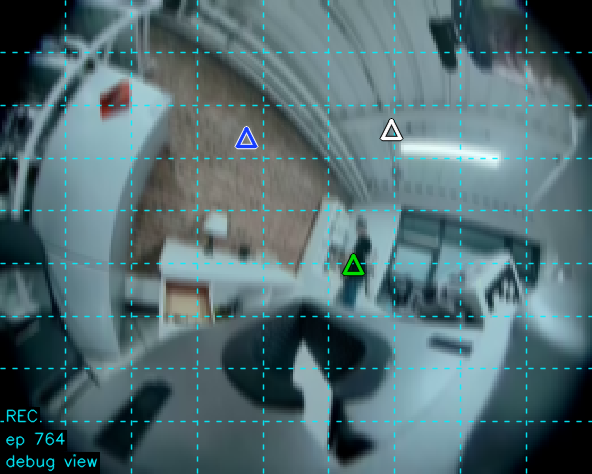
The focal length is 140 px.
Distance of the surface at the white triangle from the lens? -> 1.24 m
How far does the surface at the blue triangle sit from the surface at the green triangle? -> 2.27 m
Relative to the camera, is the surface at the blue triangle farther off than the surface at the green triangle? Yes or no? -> No
